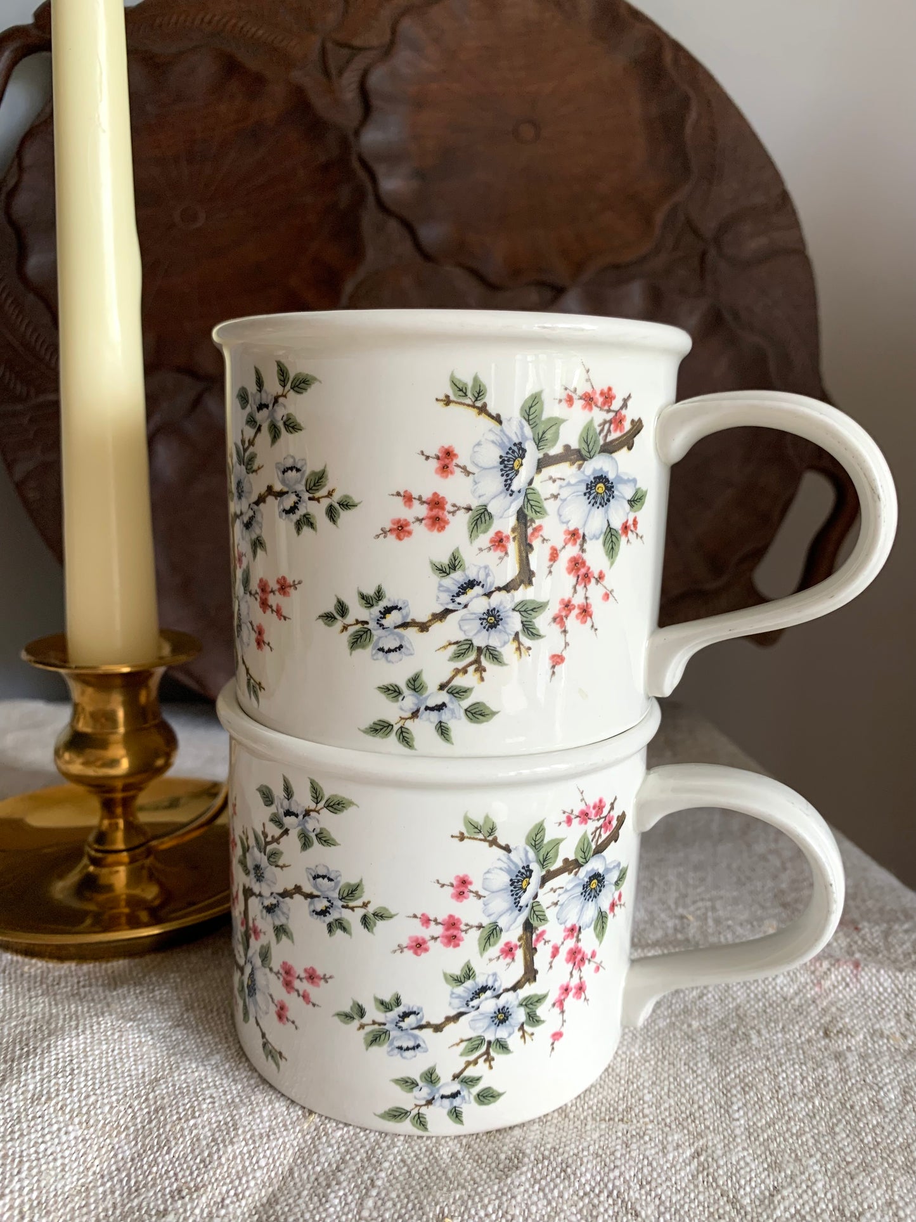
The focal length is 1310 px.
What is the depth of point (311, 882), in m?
0.246
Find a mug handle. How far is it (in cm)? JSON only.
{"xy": [807, 600], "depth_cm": 24.6}
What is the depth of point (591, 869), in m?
0.251
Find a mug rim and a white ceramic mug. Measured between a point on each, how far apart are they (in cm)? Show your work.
Mug rim: at (452, 328), depth ≈ 21.7 cm
White ceramic mug: at (478, 526), depth ≈ 22.5 cm
Offset across the image ≈ 3.2 cm
Depth offset = 22.5 − 21.7 = 0.8 cm
Distance = √(offset across the image² + depth offset²) = √(3.2² + 0.8²) = 3.3 cm
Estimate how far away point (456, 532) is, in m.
0.225
